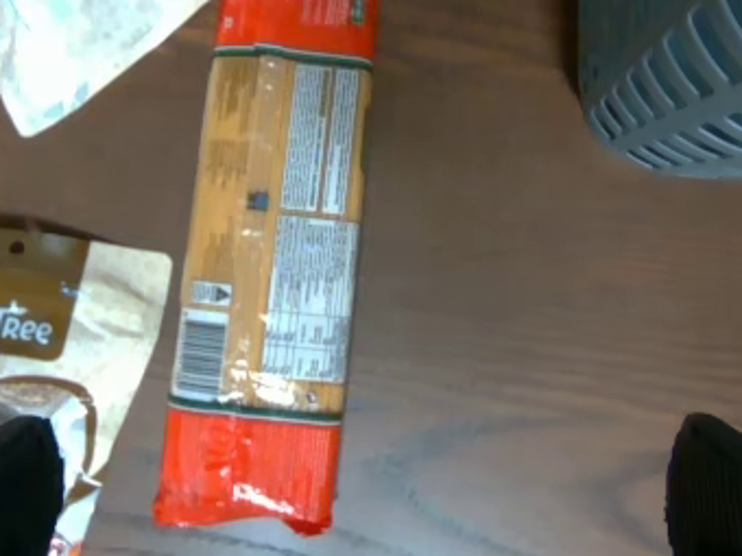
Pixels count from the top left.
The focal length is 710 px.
Input: Seen from the reverse side of a transparent slide of this photo, which side of the orange pack is the PanTree pouch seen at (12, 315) on: right or left?
Output: Right.
Input: Using the usual image convention with the origin at the top-left corner, which has a greater row index: the PanTree pouch or the orange pack?
Output: The orange pack.
Input: Approaching the PanTree pouch to sweep it over to the orange pack: come at it from the left or right, in camera terms?
Output: Left.
Input: In OpenGL-style texture coordinates with v = 0 at the bottom of the image, which has the greater v, the PanTree pouch or the orange pack?
Output: The PanTree pouch.
